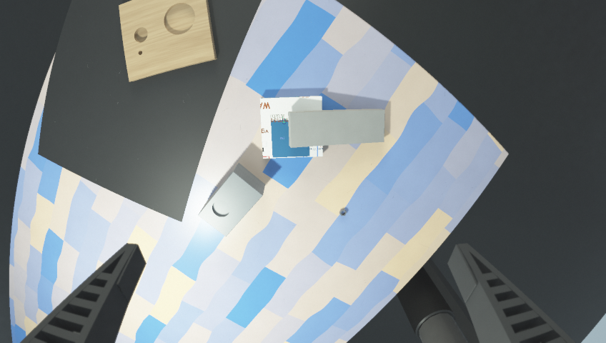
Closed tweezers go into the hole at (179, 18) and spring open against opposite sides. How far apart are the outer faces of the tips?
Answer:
5 centimeters
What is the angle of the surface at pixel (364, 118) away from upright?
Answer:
81 degrees
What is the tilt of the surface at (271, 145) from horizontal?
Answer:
0 degrees
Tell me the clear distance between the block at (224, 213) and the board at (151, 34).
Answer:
15 centimeters
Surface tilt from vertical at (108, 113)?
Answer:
90 degrees
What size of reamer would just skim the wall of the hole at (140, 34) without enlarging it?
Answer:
2 centimeters
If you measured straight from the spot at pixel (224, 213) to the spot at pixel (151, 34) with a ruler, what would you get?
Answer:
27 centimeters
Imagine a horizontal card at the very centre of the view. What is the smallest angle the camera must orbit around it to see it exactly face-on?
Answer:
17 degrees
